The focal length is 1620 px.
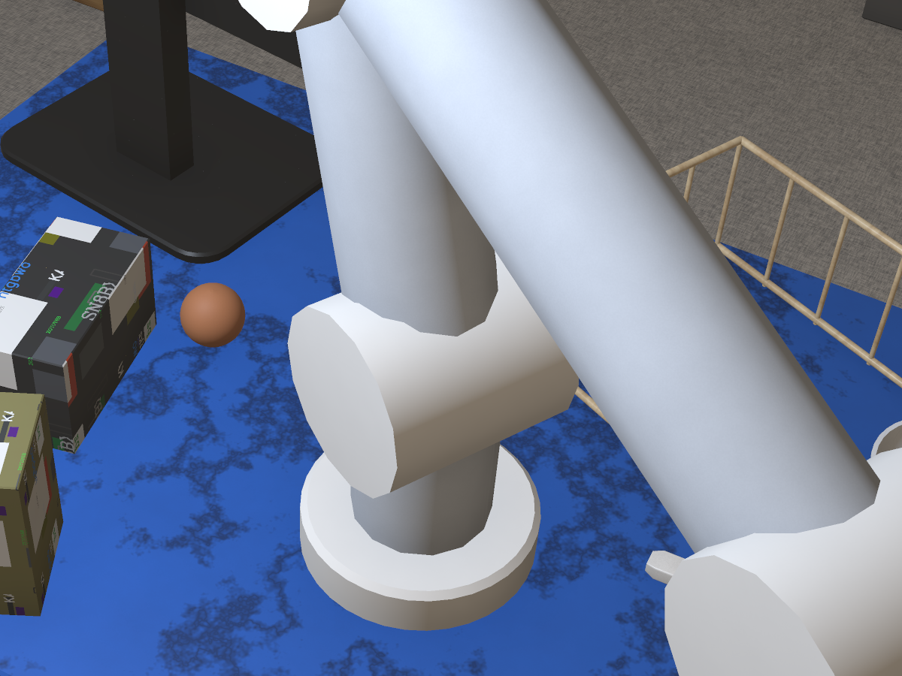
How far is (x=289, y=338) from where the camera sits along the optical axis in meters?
0.87

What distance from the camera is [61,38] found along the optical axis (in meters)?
2.47

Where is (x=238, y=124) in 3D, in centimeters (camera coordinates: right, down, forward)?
(-16.4, -16.5, 124.9)

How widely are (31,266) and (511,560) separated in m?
0.36

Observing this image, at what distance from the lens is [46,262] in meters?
1.02

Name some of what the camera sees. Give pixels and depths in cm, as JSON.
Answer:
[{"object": "box", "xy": [76, 322], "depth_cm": 97.8}]

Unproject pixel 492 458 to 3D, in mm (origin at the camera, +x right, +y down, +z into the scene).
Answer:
(23, 67, 893)

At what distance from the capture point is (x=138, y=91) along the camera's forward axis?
1.16 metres

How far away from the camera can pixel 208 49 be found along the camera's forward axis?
8.108ft

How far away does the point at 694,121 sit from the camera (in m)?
2.42

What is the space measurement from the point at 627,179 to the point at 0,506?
38.4 centimetres

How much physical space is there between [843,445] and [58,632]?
46.5 centimetres

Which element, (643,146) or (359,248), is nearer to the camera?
(643,146)

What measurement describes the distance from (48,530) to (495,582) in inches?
10.07

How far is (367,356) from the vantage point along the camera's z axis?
2.627ft

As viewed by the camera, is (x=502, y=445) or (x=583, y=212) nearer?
(x=583, y=212)

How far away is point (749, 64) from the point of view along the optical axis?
253.9cm

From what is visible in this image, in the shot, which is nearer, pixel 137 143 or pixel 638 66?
pixel 137 143
